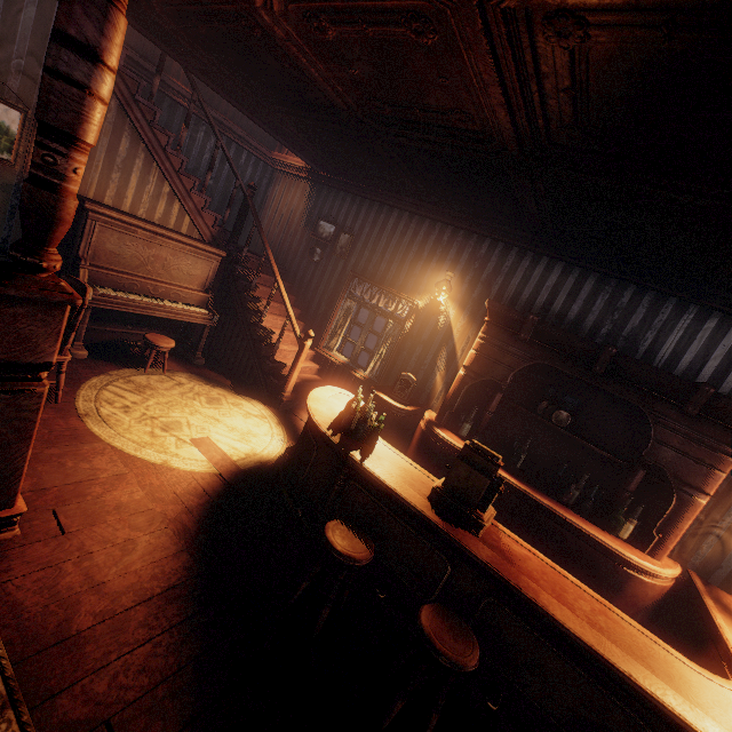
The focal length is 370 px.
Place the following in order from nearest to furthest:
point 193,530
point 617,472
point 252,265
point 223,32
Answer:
point 193,530, point 223,32, point 617,472, point 252,265

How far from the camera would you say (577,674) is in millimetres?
2330

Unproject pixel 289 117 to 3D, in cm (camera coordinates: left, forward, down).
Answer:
(104, 500, -340)

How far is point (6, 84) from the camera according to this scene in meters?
3.91

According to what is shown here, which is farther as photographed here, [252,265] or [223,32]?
[252,265]

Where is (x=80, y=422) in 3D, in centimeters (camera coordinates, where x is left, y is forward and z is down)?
(281, 360, 56)

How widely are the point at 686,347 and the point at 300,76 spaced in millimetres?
5241

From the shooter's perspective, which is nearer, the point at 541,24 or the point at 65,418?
the point at 541,24

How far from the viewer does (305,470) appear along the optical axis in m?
3.67

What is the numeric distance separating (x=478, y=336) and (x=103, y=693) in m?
4.91

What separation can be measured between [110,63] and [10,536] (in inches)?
110

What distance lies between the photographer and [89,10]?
1611 millimetres

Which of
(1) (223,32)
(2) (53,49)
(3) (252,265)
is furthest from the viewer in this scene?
(3) (252,265)

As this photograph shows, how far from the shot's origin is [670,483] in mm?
4008

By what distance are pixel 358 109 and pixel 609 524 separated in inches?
211

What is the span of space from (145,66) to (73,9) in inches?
215

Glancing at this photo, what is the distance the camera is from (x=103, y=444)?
3459 millimetres

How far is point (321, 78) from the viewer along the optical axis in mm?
3525

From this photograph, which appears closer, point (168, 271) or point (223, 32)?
point (223, 32)

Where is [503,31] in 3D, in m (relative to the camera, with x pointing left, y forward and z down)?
(-0.77, 2.05, -1.87)

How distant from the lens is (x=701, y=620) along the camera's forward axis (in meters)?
3.52

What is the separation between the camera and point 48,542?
7.91ft

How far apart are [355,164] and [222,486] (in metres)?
5.00
